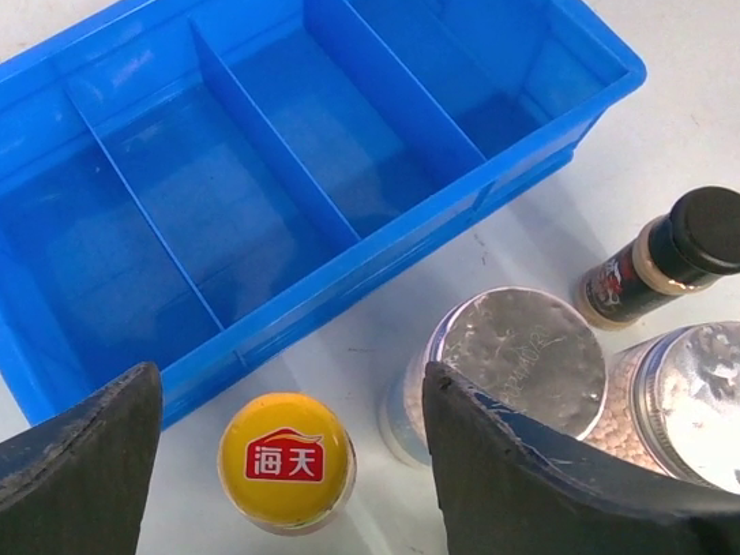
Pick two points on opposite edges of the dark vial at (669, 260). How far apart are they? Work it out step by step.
Real span ≈ 3.7 cm
Opposite edges: (651, 222), (684, 293)
Span in pixels = √((684 - 651)² + (293 - 222)²) = 78 px
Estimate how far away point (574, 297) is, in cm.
35.1
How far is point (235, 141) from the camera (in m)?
0.381
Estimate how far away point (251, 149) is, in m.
0.379
